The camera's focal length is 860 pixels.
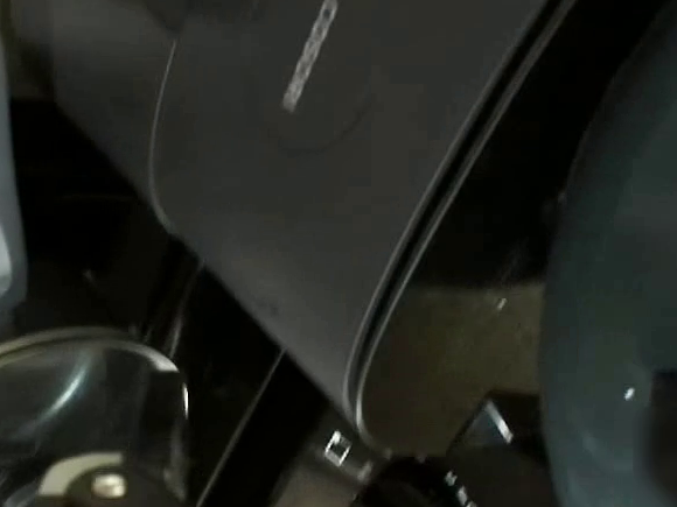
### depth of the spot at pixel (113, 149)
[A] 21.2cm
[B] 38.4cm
B

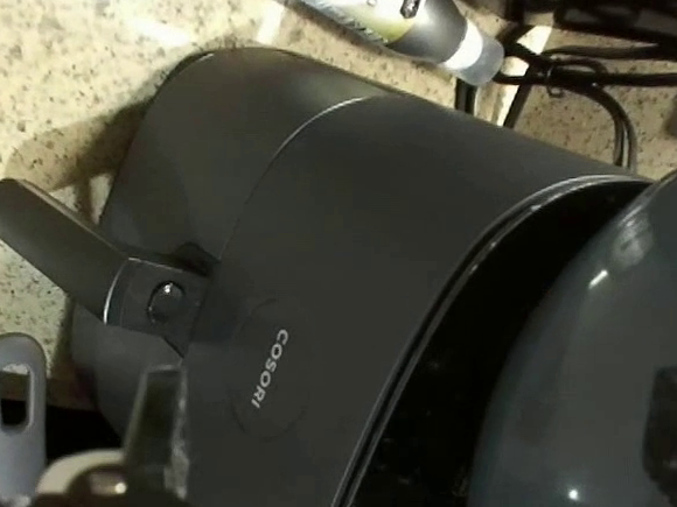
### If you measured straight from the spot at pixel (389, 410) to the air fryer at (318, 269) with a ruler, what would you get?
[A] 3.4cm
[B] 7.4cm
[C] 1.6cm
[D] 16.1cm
B

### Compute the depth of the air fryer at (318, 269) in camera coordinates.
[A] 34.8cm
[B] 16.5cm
A

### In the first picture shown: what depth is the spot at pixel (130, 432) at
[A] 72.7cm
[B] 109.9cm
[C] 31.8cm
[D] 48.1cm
D

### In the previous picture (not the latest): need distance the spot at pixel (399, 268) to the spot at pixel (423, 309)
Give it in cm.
2.2cm

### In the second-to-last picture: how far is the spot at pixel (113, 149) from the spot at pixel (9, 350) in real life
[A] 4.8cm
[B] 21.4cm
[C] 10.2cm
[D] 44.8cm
C

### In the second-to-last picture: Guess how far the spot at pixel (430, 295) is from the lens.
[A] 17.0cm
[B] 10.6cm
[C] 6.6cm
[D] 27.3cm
D

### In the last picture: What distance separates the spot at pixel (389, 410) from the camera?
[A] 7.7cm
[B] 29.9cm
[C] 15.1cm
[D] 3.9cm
B

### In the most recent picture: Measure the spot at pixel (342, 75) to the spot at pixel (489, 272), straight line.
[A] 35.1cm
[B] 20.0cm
B

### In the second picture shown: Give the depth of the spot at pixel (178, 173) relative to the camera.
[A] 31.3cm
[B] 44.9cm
B

